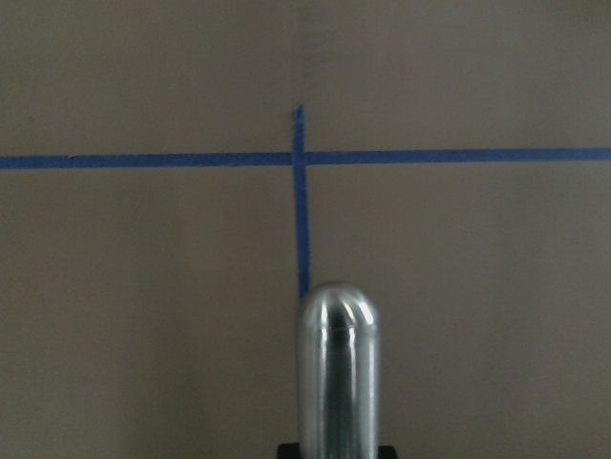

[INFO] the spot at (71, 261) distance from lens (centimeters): 32
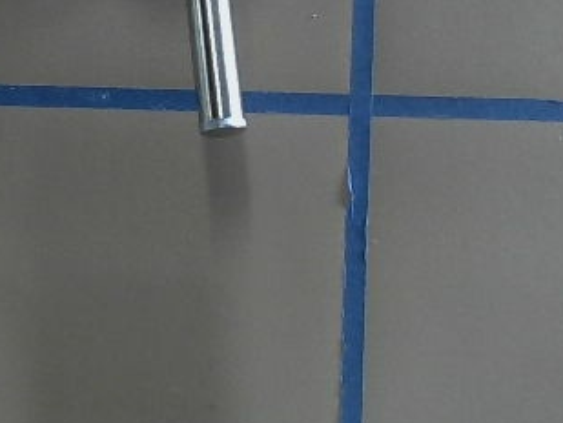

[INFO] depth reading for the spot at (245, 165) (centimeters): 39
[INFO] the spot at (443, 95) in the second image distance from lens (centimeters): 38
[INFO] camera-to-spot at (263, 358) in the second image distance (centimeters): 39
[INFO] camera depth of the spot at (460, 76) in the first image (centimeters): 34
